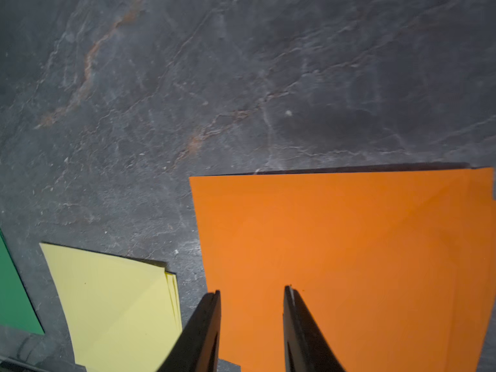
Advance the TCP 0.04 m along its approach direction: would it remain short of the orange papers located at [362, 261]? (Y/N)
Y
Where does the orange papers located at [362, 261] sit, left or right, with respect to the gripper?
Right
